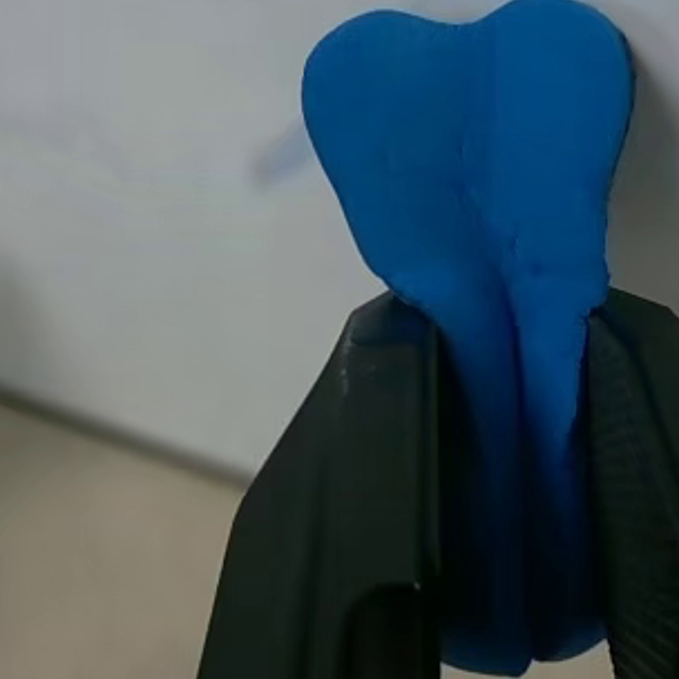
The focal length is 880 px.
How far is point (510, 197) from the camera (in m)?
0.09
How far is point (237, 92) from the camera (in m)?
0.12
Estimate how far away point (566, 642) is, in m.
0.08
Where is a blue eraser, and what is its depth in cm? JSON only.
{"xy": [467, 141], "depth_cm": 9.1}
